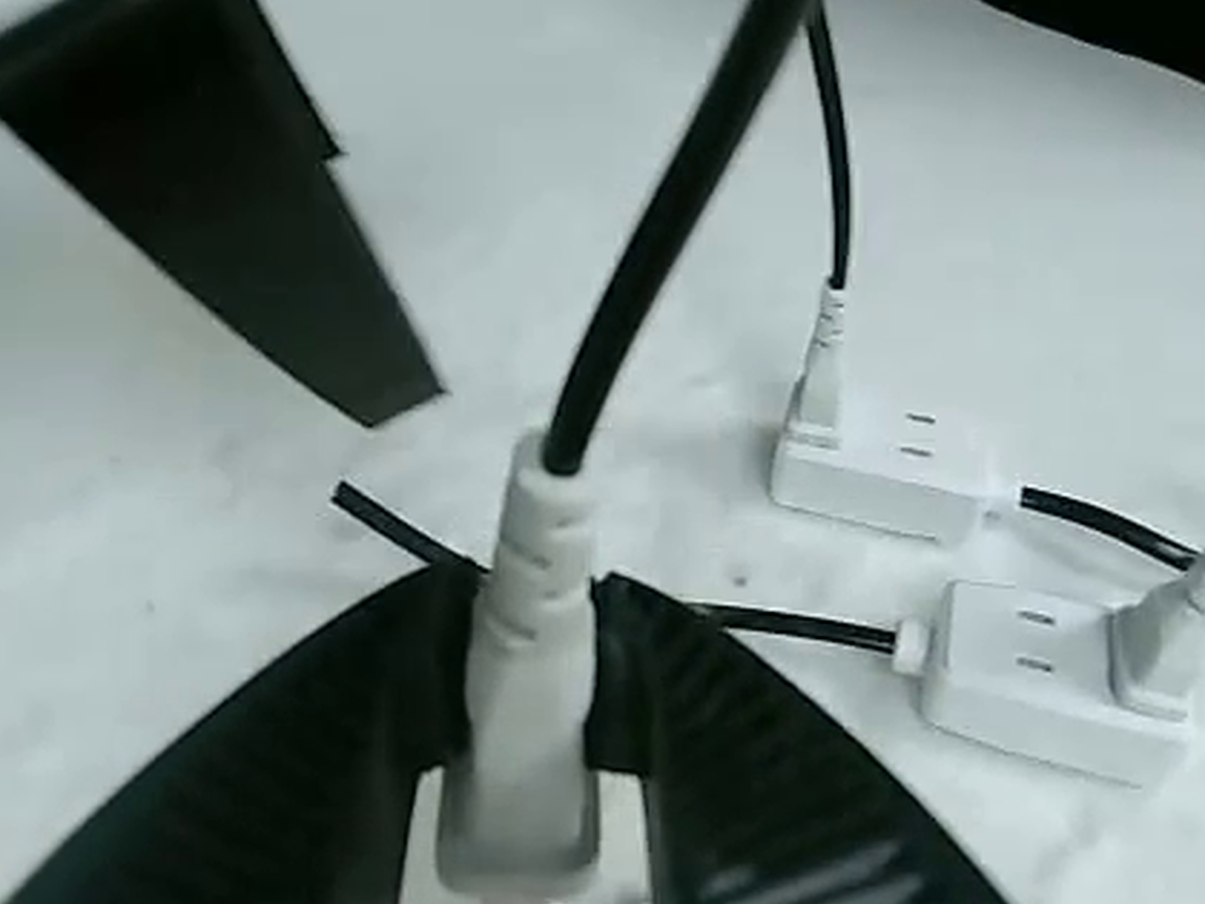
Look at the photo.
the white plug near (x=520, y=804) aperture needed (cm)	1.2
